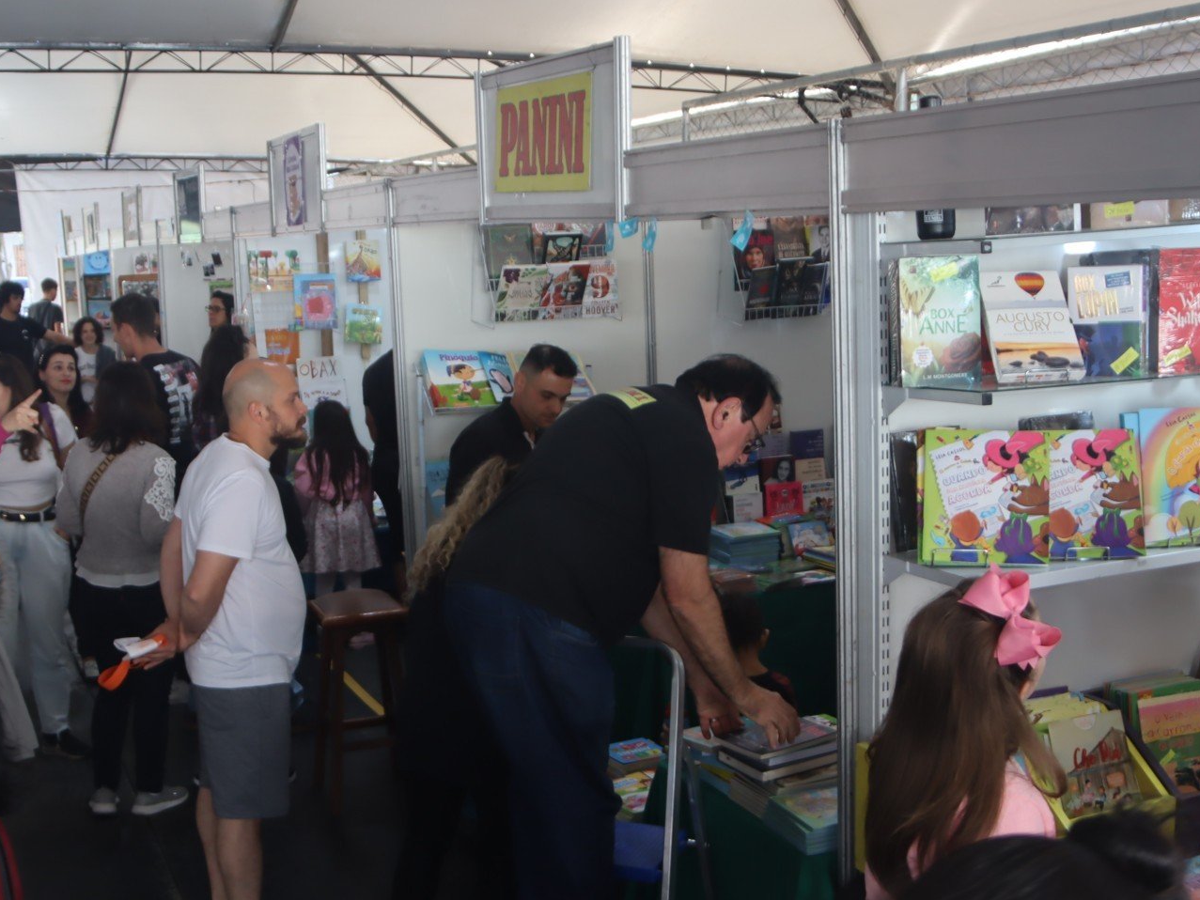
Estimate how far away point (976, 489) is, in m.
2.60
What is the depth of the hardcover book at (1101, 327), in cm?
268.9
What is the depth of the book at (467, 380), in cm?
517.6
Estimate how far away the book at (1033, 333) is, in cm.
263.1
